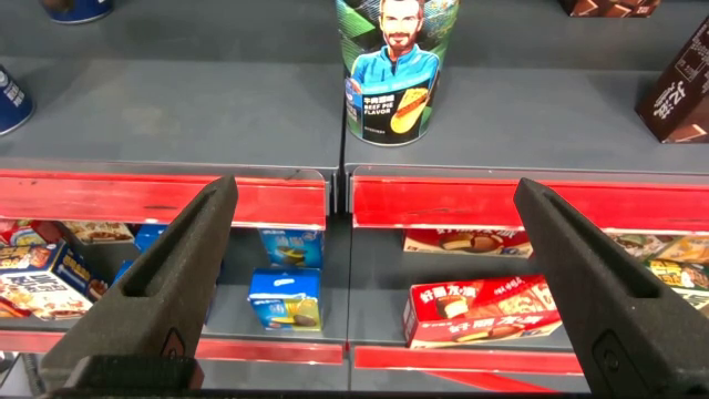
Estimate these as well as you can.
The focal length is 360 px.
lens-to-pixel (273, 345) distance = 57.6 centimetres
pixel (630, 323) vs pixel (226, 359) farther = pixel (226, 359)
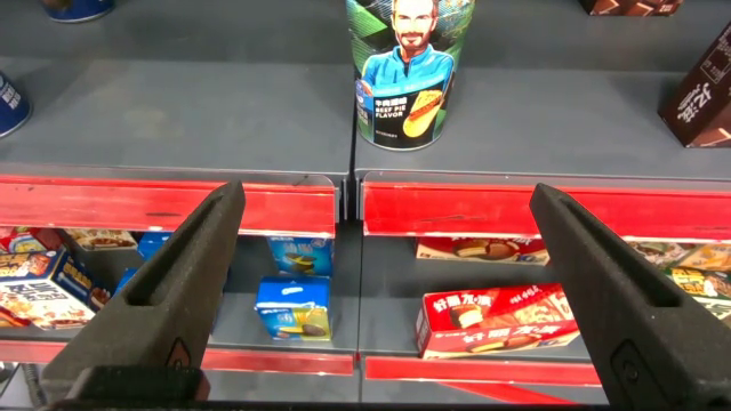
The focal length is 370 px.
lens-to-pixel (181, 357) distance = 7.8 centimetres
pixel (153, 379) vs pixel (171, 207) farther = pixel (171, 207)
